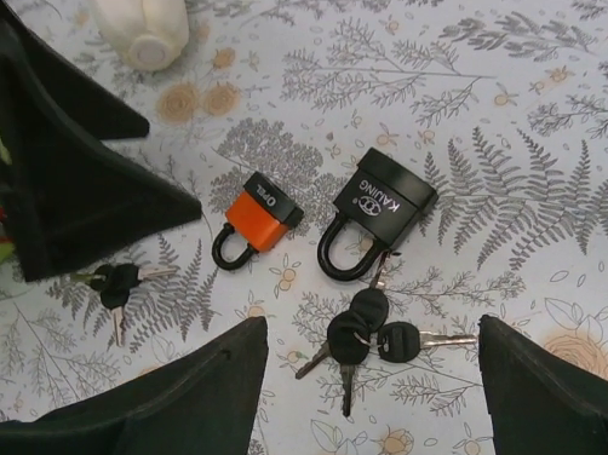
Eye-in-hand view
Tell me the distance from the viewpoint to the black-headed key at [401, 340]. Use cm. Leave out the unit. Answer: 30.8
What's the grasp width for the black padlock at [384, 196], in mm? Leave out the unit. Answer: 53
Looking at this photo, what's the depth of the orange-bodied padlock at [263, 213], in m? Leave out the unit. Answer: 0.334
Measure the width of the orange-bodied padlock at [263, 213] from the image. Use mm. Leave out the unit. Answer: 42
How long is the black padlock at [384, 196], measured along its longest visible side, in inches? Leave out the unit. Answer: 3.4
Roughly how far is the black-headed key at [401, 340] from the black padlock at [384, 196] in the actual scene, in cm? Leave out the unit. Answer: 9.4
